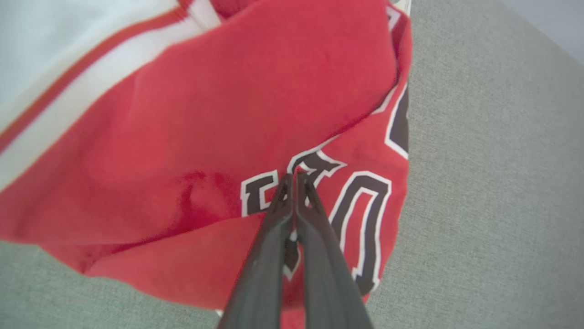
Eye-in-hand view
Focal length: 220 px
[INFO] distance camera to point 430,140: 187 mm.
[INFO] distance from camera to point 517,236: 198 mm.
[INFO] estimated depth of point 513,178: 203 mm.
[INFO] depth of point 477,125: 201 mm.
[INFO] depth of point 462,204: 187 mm.
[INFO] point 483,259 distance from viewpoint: 188 mm.
